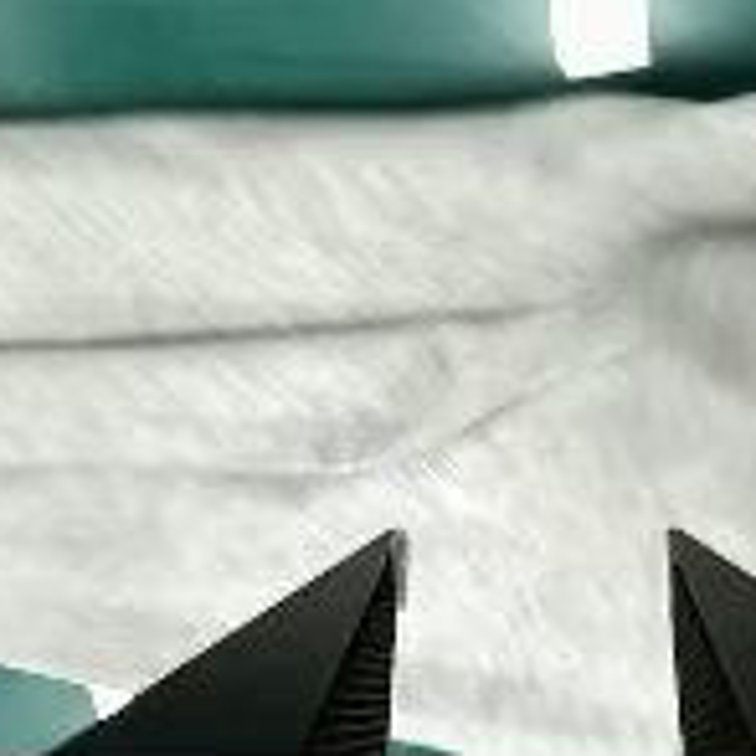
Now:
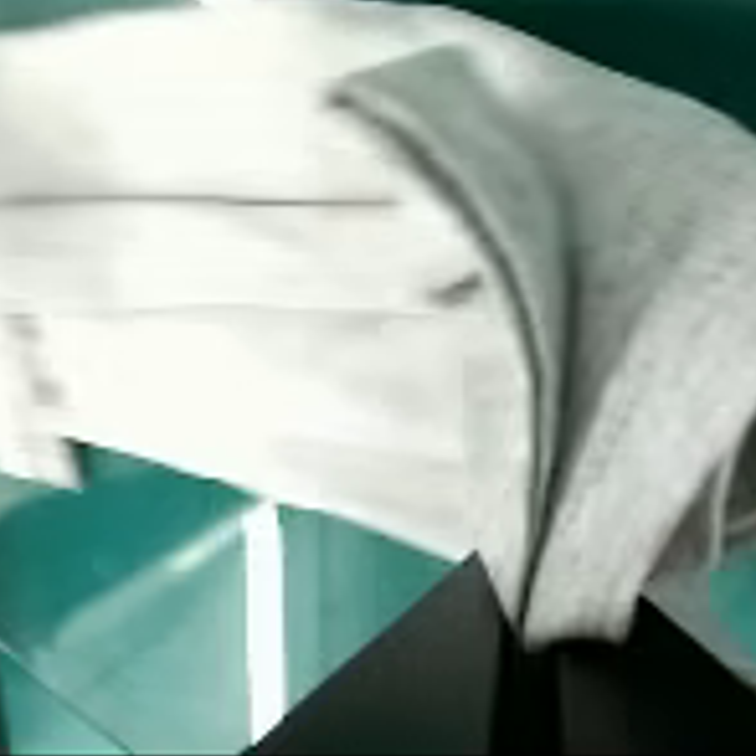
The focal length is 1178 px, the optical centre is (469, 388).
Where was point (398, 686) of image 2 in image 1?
on the gripper
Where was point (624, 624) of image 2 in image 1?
on the gripper
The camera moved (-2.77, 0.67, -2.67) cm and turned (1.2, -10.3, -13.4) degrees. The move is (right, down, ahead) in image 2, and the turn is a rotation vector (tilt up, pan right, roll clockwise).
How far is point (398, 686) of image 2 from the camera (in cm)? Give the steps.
Match in image 1: it moves with the camera, so can't triangulate
Depth ≈ 11.7 cm
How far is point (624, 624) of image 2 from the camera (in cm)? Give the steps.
Match in image 1: it moves with the camera, so can't triangulate
Depth ≈ 12.9 cm
